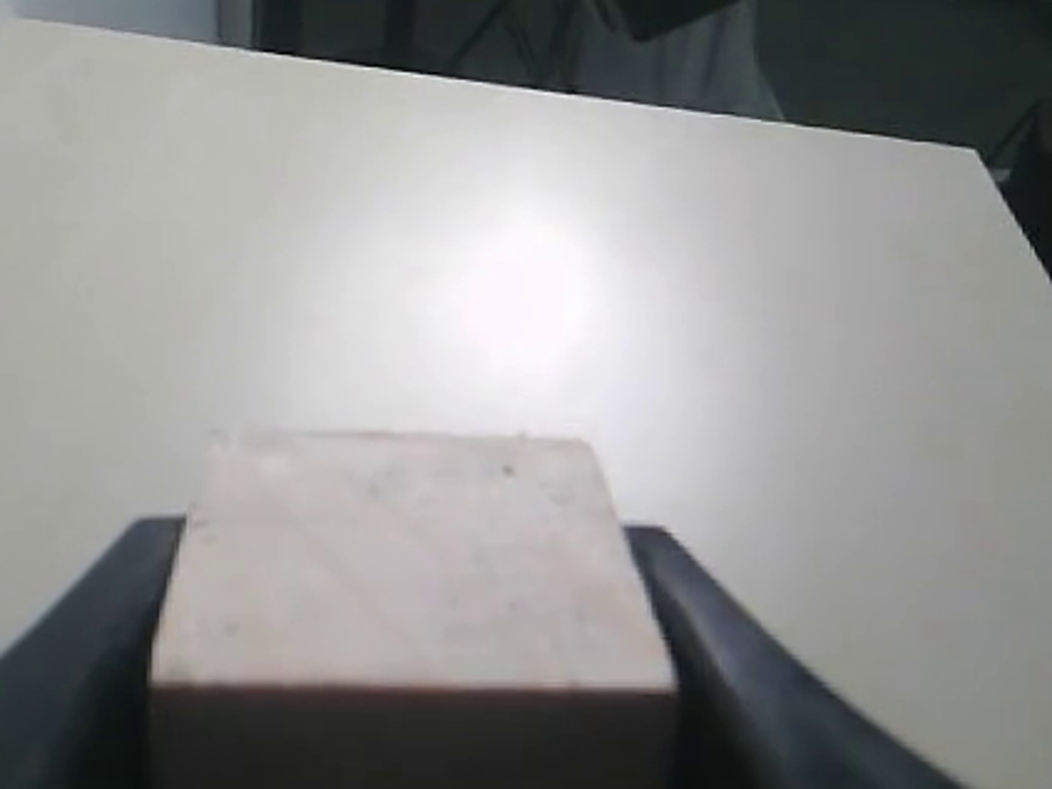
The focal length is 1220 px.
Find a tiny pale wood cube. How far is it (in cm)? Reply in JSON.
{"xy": [411, 708], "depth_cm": 8.5}
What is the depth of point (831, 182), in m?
0.784
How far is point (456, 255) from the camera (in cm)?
66.2
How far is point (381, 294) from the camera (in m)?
0.622
